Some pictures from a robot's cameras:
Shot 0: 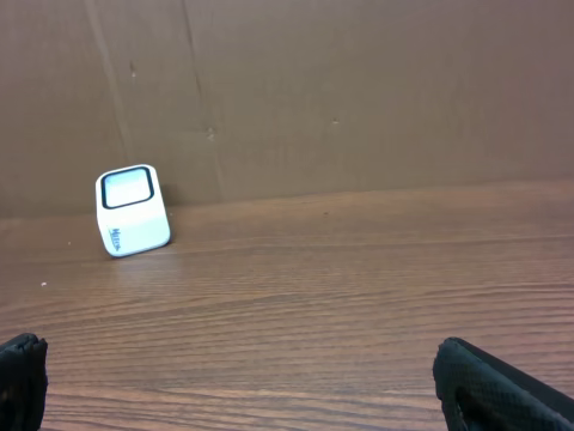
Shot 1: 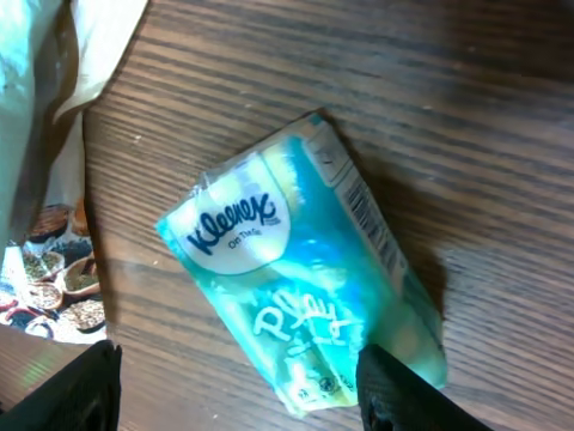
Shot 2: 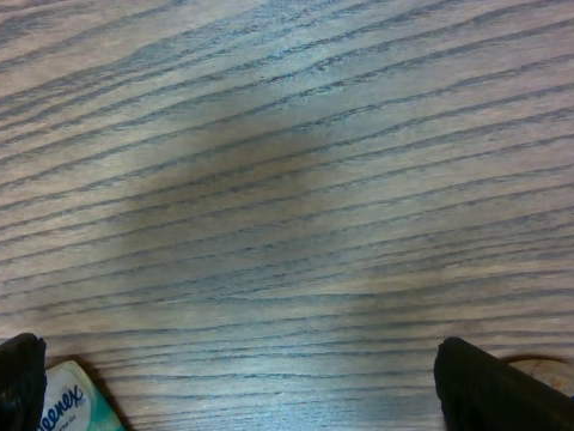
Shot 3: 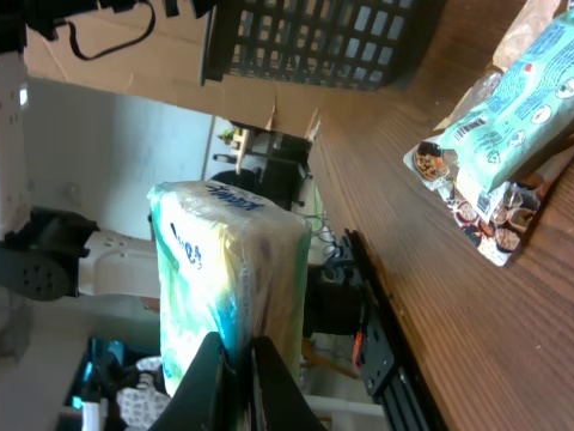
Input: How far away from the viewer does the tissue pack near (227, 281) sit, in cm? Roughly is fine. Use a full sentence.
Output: The image puts the tissue pack near (227, 281) at a depth of 9cm.
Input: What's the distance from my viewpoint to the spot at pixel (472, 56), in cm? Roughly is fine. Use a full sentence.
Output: The camera is separated from the spot at pixel (472, 56) by 43cm.
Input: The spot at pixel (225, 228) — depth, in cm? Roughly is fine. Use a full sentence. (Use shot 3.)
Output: The camera is separated from the spot at pixel (225, 228) by 10cm.
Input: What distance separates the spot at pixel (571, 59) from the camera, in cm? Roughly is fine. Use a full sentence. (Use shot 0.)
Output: Along the camera's viewing axis, the spot at pixel (571, 59) is 53cm out.
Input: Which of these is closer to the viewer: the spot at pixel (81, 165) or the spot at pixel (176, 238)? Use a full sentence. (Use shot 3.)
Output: Comparing how far the spot at pixel (81, 165) and the spot at pixel (176, 238) are from the camera, the nearer is the spot at pixel (176, 238).
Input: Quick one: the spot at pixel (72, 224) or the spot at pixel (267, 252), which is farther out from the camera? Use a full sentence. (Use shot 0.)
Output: Between the spot at pixel (267, 252) and the spot at pixel (72, 224), the more distant from the lens is the spot at pixel (72, 224).
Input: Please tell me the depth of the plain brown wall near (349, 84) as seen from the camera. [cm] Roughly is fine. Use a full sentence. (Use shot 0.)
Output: The z-distance from the camera to the plain brown wall near (349, 84) is 56cm.
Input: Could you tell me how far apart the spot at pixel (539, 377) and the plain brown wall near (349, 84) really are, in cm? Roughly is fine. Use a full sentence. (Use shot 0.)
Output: The actual distance between the spot at pixel (539, 377) and the plain brown wall near (349, 84) is close to 41cm.
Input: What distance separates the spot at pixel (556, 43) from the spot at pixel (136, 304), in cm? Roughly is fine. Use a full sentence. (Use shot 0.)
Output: The real-world distance between the spot at pixel (556, 43) and the spot at pixel (136, 304) is approximately 61cm.
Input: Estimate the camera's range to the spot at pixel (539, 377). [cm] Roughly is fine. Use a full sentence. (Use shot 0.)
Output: From where the picture was taken, the spot at pixel (539, 377) is about 30cm away.
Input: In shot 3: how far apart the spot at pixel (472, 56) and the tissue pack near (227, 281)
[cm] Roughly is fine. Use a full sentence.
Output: The spot at pixel (472, 56) and the tissue pack near (227, 281) are 44cm apart.
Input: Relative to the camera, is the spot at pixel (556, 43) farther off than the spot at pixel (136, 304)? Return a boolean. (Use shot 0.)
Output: True
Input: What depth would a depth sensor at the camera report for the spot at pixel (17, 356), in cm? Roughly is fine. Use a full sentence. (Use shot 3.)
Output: The distance between the lens and the spot at pixel (17, 356) is 357cm.
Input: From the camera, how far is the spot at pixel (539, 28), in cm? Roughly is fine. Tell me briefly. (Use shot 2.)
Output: The depth of the spot at pixel (539, 28) is 15cm.
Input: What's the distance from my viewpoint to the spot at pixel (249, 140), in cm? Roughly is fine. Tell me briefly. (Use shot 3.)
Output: The spot at pixel (249, 140) sits 368cm from the camera.
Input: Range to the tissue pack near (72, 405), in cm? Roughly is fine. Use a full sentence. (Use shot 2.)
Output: In camera coordinates, the tissue pack near (72, 405) has a depth of 14cm.
